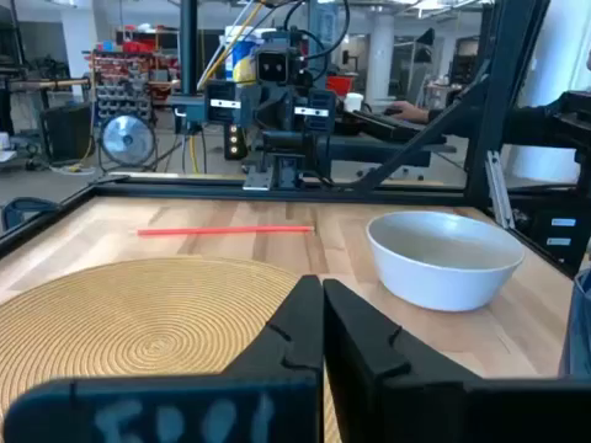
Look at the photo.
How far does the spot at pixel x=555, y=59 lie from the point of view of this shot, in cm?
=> 293.9 cm
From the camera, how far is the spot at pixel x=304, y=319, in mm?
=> 79 mm
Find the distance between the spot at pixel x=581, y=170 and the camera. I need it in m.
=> 0.717 m
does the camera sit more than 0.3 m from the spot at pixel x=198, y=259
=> yep
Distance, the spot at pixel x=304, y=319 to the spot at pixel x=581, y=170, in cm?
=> 82.5 cm
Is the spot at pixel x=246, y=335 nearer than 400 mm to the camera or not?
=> yep
